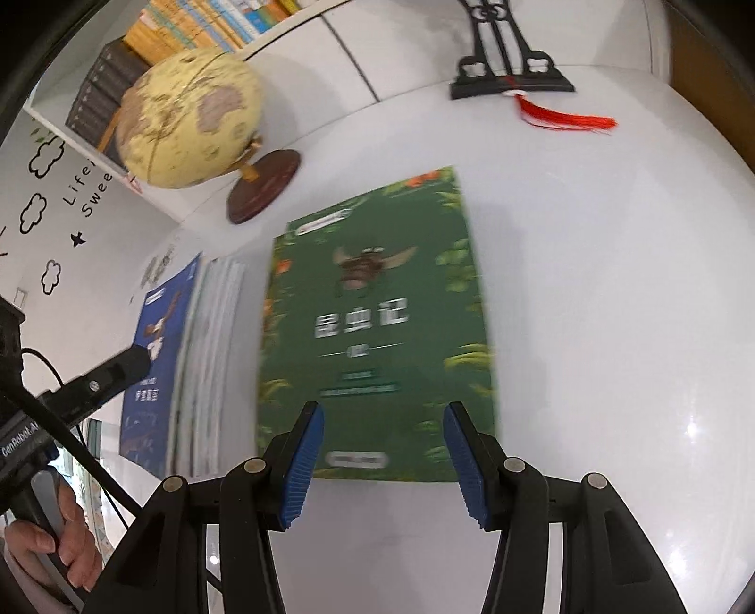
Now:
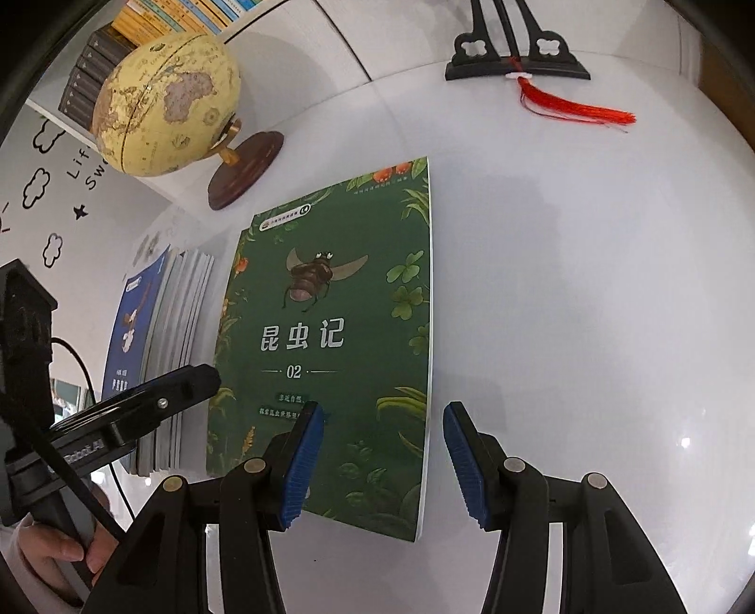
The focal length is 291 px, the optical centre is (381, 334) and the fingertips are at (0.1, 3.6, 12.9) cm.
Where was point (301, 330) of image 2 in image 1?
[359, 314]
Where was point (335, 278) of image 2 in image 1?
[387, 267]
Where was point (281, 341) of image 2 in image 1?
[339, 326]
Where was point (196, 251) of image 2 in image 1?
[228, 259]
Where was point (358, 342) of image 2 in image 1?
[420, 315]
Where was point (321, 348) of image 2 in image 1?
[383, 326]
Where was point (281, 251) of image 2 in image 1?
[325, 250]
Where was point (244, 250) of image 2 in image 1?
[283, 253]
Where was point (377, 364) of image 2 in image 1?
[441, 331]
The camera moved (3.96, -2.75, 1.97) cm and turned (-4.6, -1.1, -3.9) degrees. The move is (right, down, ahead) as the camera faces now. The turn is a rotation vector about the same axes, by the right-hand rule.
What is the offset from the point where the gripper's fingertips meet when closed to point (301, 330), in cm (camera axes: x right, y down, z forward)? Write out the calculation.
In image 1: (359, 314)
Lens distortion: small
With the camera's turn undone = (359, 314) rotated by (4.6, 1.1, 3.9) degrees = (367, 289)
Disparity in x = 367 − 301 = 66 px
Pixels from centre = 367 − 381 = -14 px
Depth = (focal length × move right − pixels from centre × move ahead) / disparity = (291 × 3.96 − (-14) × 1.97) / 66 = (1152.36 − (-27.58)) / 66 = 1179.94 / 66 = 17.9 cm
Right of the camera ≈ -5.1 cm
Down from the camera ≈ -0.3 cm
From the fingertips = (right, down, depth) − fingertips = (-5.1, -0.3, 17.9) − (0.1, 3.6, 12.9) = (-5.2, -3.9, 5.0) cm
Between the fingers? no
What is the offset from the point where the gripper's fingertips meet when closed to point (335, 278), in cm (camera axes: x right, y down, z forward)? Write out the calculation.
In image 1: (387, 267)
Lens distortion: small
With the camera's turn undone = (387, 267) rotated by (4.6, 1.1, 3.9) degrees = (398, 243)
Disparity in x = 398 − 335 = 63 px
Pixels from centre = 398 − 381 = 17 px
Depth = (focal length × move right − pixels from centre × move ahead) / disparity = (291 × 3.96 − 17 × 1.97) / 63 = (1152.36 − 33.49) / 63 = 1118.87 / 63 = 17.8 cm
Right of the camera = (x − centre x) × depth / focal length = (335 − 381) × 17.8 / 291 = -2.8 cm
Down from the camera = (y − centre y) × depth / focal length = (278 − 334) × 17.8 / 291 = -3.4 cm
From the fingertips = (right, down, depth) − fingertips = (-2.8, -3.4, 17.8) − (0.1, 3.6, 12.9) = (-2.9, -7.0, 4.9) cm
Between the fingers? no
